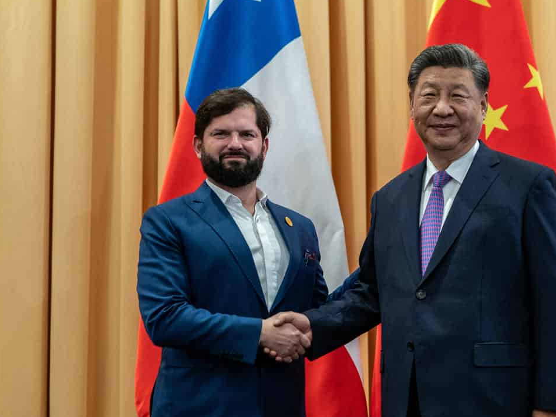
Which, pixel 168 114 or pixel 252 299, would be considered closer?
pixel 252 299

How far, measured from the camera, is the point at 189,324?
6.51 feet

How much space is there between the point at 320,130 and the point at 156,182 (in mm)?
755

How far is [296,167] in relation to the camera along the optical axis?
276 centimetres

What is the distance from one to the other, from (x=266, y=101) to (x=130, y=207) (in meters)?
0.70

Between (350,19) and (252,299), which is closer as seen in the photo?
(252,299)

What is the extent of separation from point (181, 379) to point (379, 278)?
0.51 m

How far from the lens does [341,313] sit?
2.11m

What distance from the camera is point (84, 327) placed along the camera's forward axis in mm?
3160

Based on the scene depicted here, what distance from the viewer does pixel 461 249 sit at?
1846 mm

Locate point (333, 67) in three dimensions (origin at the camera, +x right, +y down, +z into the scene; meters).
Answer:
(0.21, -0.53, 3.28)

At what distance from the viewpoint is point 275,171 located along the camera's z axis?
2748mm

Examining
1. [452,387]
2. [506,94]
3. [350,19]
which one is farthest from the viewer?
[350,19]

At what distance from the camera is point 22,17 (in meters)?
3.25

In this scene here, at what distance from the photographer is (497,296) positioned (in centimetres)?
181

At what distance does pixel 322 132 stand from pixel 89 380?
1.23m

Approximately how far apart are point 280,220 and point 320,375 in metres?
0.72

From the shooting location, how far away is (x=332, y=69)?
328 centimetres

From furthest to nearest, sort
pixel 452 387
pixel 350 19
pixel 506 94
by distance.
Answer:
pixel 350 19 > pixel 506 94 > pixel 452 387

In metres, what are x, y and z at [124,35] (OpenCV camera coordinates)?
(-0.56, -0.63, 3.24)

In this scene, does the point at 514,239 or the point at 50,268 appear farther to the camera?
the point at 50,268

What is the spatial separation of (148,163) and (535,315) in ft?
6.12

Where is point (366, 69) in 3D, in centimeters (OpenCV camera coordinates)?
(33, -53, 326)
